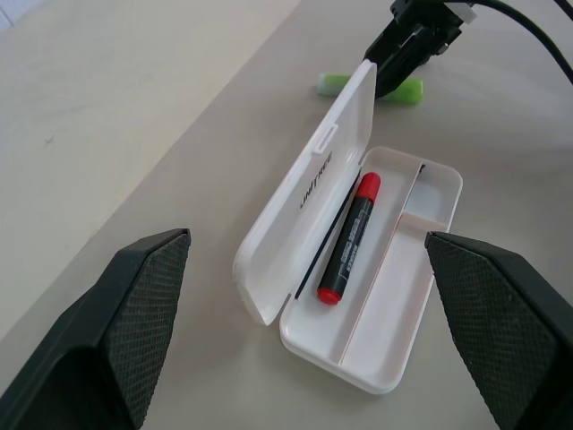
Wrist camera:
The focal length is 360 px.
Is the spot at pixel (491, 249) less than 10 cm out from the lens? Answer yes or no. Yes.
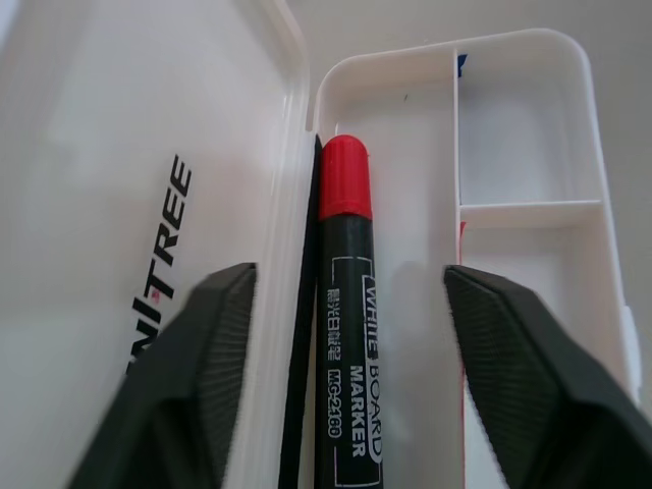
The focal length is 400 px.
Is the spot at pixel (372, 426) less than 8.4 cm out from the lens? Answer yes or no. No.
